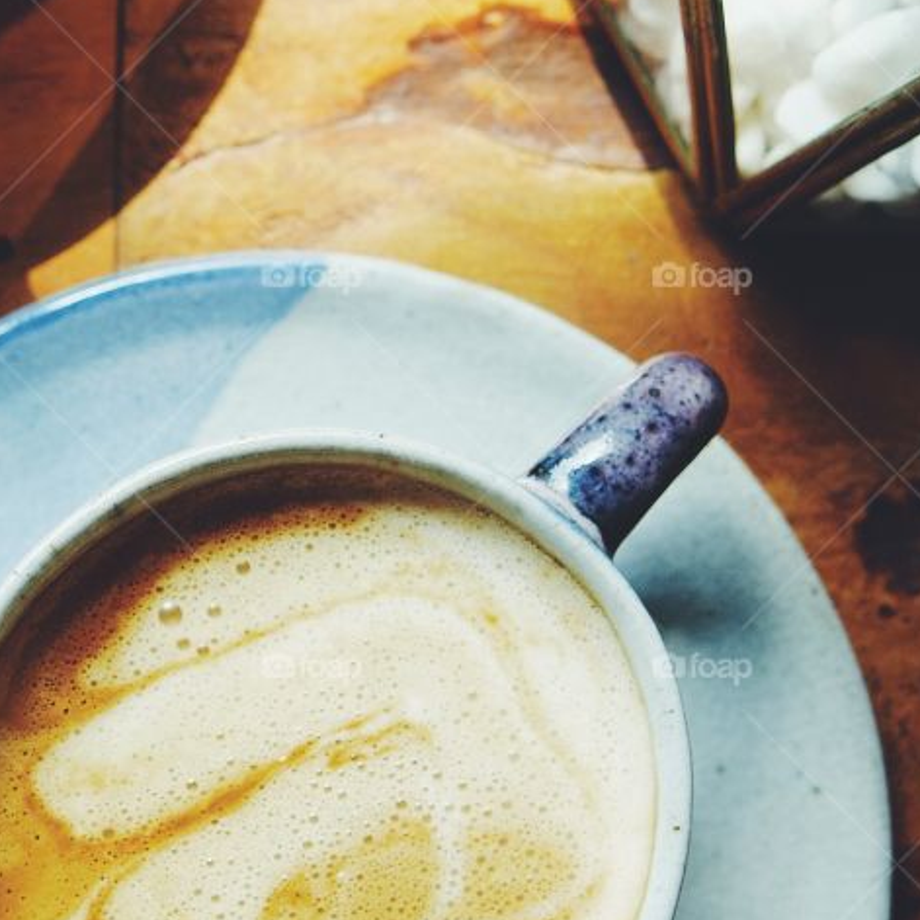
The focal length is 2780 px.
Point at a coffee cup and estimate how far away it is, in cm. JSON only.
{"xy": [315, 811], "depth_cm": 32.2}
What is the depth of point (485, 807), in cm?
32.2
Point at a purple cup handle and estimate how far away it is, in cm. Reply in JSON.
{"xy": [635, 444], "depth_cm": 31.1}
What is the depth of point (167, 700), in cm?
32.5
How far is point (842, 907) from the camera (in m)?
0.338
